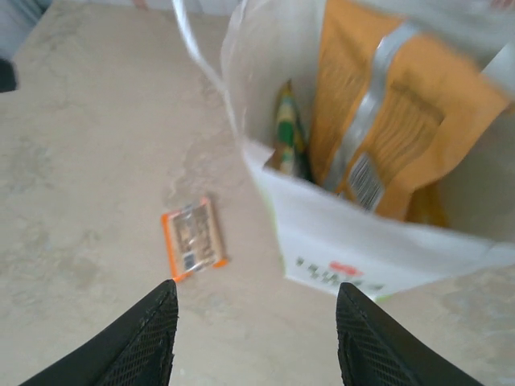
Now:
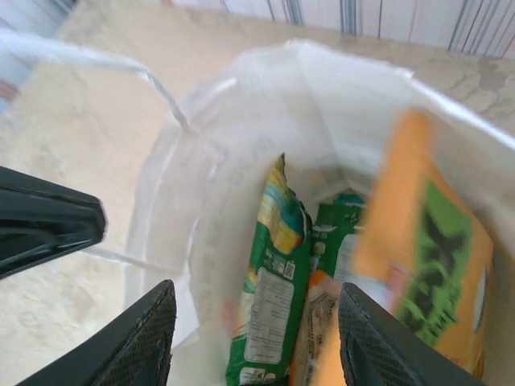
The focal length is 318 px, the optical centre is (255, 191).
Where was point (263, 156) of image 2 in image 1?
[274, 74]
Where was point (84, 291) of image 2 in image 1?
[86, 260]
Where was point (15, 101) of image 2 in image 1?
out of view
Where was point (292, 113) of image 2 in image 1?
[297, 34]
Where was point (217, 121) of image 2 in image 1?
[252, 29]
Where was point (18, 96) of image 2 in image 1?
out of view
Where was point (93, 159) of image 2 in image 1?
[83, 142]
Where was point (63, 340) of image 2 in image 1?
[69, 309]
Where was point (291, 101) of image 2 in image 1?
[299, 21]
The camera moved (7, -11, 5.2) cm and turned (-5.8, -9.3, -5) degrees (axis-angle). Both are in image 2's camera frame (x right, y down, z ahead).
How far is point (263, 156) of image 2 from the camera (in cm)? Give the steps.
In image 1: (274, 74)
Lens distortion: small
Without the rotation = (274, 74) rotated by (5.8, 9.3, 5) degrees = (341, 37)
Shift in y = 37 - 156 = -119 px
Pixels from centre = 37 - 191 = -154 px
Depth = (focal length * move down - pixels from centre * move ahead) / shift = (318 * (-11) - (-154) * 5.2) / (-119) = (-3498 - (-800.8)) / (-119) = -2697.2 / (-119) = 22.7 cm
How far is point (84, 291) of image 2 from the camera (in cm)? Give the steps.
In image 1: (86, 260)
Lens distortion: small
Without the rotation = (86, 260) rotated by (5.8, 9.3, 5) degrees = (146, 212)
Shift in y = 212 - 291 = -79 px
Pixels from centre = 212 - 191 = 21 px
Depth = (focal length * move down - pixels from centre * move ahead) / shift = (318 * (-11) - 21 * 5.2) / (-79) = (-3498 - 109.2) / (-79) = -3607.2 / (-79) = 45.7 cm
